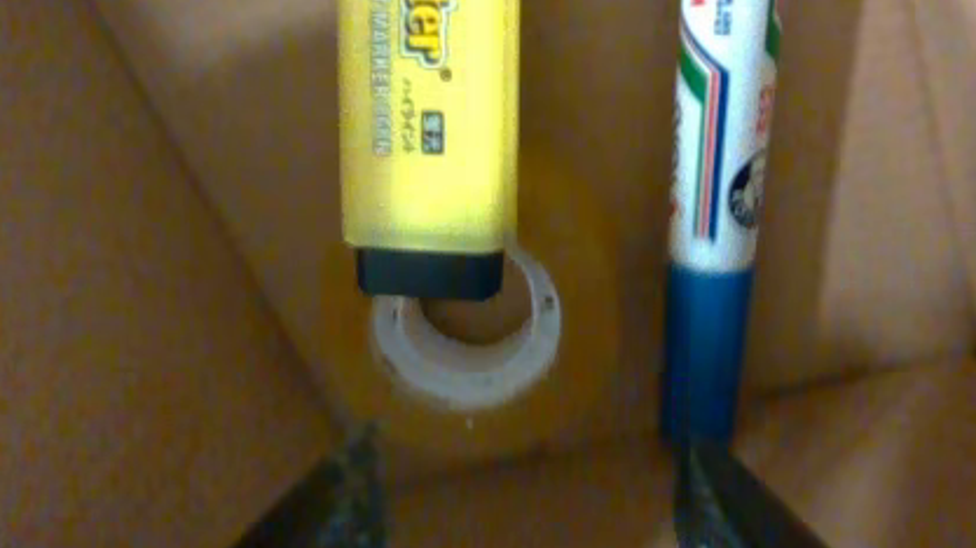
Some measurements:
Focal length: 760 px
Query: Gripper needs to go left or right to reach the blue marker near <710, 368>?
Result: Right
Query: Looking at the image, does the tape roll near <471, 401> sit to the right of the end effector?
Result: No
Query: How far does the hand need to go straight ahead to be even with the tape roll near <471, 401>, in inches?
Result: 2.0 in
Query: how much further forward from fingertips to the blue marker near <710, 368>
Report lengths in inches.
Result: 1.5 in
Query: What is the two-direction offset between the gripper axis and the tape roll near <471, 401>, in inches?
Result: 0.5 in left / 1.3 in down
